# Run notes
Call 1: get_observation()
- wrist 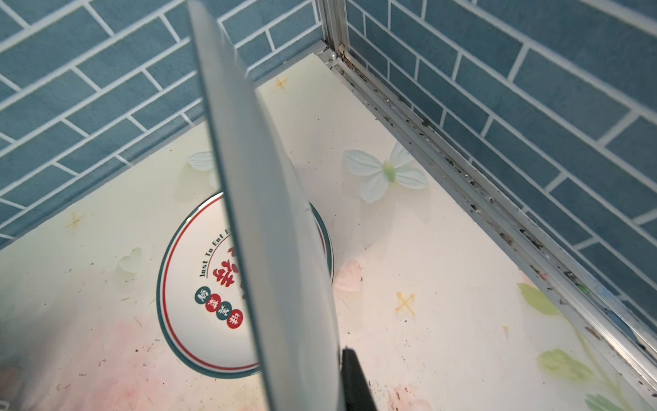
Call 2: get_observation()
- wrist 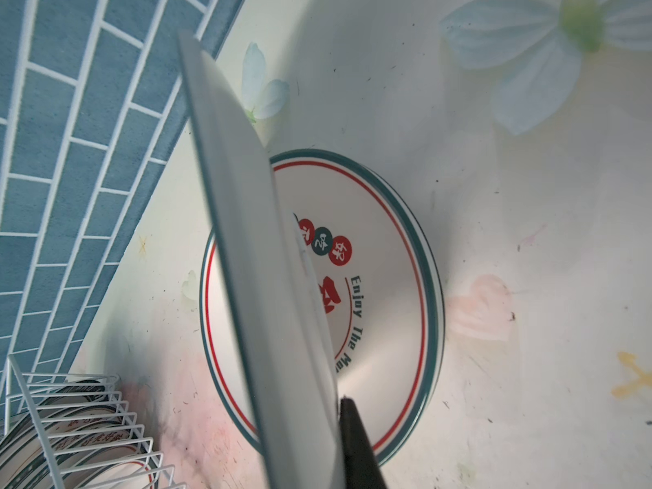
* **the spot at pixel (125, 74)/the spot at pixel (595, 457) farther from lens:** The spot at pixel (125, 74).
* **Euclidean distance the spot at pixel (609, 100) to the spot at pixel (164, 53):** 0.382 m.
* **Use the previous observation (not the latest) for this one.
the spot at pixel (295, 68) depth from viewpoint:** 0.457 m.
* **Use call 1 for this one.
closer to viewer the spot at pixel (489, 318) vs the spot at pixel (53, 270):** The spot at pixel (489, 318).
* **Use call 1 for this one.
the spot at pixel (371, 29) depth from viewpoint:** 0.415 m.
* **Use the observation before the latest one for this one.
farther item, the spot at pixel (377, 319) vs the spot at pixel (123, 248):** The spot at pixel (123, 248).
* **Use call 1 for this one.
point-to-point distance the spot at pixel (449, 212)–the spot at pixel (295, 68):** 0.336 m.
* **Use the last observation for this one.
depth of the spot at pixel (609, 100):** 0.129 m.
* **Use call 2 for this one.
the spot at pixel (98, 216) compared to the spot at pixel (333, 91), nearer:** The spot at pixel (333, 91).
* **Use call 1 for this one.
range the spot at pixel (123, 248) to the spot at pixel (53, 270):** 0.108 m.
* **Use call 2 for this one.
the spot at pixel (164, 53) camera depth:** 0.311 m.
